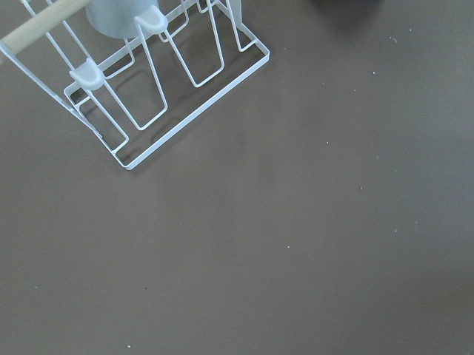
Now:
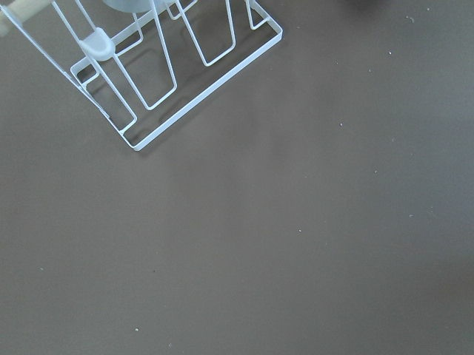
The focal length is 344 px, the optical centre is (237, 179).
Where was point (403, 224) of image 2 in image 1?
[388, 240]
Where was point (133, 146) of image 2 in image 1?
[125, 166]
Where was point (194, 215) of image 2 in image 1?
[184, 233]
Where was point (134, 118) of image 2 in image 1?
[126, 138]
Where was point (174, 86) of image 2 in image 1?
[165, 106]
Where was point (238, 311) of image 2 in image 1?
[227, 328]
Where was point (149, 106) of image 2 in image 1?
[140, 127]
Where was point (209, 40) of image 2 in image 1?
[198, 62]
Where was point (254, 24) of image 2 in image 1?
[242, 46]
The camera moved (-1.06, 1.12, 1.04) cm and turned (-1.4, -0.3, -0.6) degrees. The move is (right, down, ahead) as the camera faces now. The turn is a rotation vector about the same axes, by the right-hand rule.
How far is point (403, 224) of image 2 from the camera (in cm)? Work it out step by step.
Same point in image 1: (388, 240)
Lens distortion: small
Corrected for the turn = (388, 240) rotated by (1.4, 0.3, 0.6) degrees = (389, 233)
Shift in x = 389 - 403 = -14 px
Pixels from centre = 389 - 237 = 152 px
Depth = (focal length · move right - pixels from centre · move ahead) / shift = (344 · (-1.06) - 152 · 1.04) / (-14) = (-364.64 - 158.08) / (-14) = -522.72 / (-14) = 37.3 cm
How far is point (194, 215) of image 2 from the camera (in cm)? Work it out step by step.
Same point in image 1: (184, 233)
Lens distortion: small
Corrected for the turn = (184, 233) rotated by (1.4, 0.3, 0.6) degrees = (186, 224)
Shift in y = 224 - 215 = 9 px, too small to triangulate
Depth ≈ 38.5 cm
